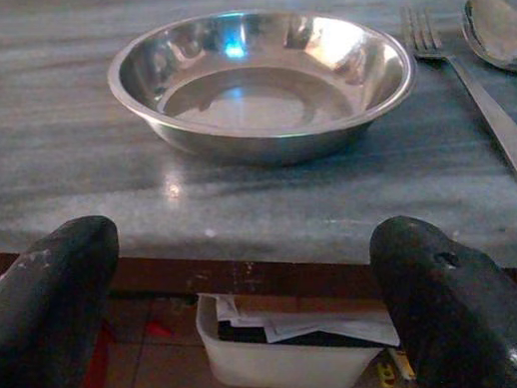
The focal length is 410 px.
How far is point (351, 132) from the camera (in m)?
0.158
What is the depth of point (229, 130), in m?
0.150
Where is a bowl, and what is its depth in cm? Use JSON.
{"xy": [263, 80], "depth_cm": 23.5}
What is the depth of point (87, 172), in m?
0.190
